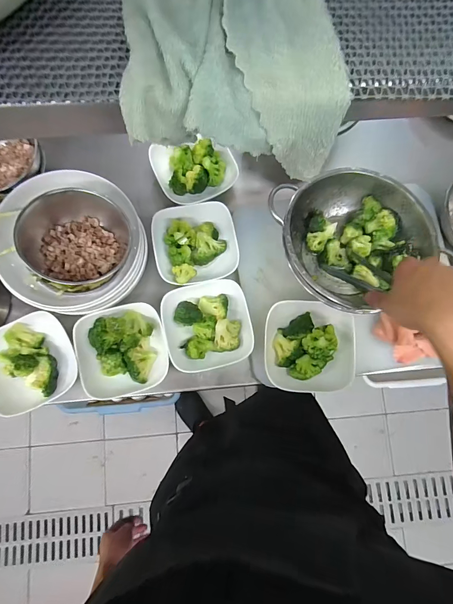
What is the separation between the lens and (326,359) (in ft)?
1.743

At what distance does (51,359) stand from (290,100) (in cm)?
54.8

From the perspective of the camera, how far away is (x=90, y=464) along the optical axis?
4.531 feet

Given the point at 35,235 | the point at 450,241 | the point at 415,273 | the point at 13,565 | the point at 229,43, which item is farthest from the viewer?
the point at 13,565

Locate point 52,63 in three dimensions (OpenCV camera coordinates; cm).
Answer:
(-11.4, -15.6, 21.0)

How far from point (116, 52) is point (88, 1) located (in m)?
0.048

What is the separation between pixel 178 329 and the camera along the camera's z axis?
0.594 metres

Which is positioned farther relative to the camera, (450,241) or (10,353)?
(450,241)

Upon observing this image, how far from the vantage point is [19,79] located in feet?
0.677

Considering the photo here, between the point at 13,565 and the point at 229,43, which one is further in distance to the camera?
the point at 13,565

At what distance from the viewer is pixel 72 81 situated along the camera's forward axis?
207 millimetres

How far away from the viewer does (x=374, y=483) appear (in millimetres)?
1433

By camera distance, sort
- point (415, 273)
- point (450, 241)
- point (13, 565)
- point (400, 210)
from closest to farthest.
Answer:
point (415, 273), point (400, 210), point (450, 241), point (13, 565)

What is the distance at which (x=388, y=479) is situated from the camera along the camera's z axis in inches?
55.91

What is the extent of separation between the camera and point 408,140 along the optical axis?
692 mm

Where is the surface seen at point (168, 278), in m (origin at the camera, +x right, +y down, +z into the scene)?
(-0.104, -0.042, 0.574)

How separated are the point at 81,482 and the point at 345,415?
1.211 metres

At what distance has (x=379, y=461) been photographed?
144.8 centimetres

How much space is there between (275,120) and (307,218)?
370mm

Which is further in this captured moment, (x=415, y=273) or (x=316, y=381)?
(x=316, y=381)

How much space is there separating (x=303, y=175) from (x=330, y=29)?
0.094 m

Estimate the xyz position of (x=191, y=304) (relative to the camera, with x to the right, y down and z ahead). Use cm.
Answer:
(-6.2, 0.5, 56.5)

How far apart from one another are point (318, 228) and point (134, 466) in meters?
1.296
